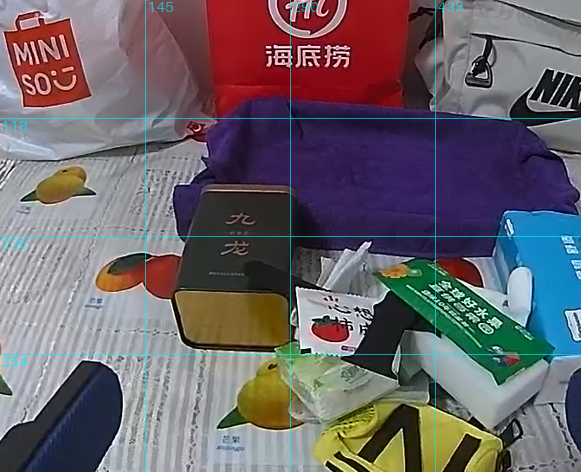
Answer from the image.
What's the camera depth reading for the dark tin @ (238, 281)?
34.7 cm.
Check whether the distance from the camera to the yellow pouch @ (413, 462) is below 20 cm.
No.
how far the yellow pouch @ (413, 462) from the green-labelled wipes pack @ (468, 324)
9.3 cm.
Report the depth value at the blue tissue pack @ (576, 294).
33.3 cm.
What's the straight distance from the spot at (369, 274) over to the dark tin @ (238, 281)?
13.4 cm.
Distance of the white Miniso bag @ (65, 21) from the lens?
45.2 cm.
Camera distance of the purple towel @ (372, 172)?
54.9 cm.
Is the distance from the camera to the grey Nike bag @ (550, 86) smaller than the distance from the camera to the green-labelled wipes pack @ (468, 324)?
No.
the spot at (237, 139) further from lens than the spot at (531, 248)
Yes.
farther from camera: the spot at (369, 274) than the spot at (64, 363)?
Yes.
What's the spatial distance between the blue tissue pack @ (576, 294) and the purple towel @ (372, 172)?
26.7 cm.
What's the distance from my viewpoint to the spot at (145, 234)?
47.9 cm.
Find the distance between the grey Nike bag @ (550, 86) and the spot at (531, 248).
28.6 cm.
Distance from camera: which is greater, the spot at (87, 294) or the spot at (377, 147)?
The spot at (377, 147).
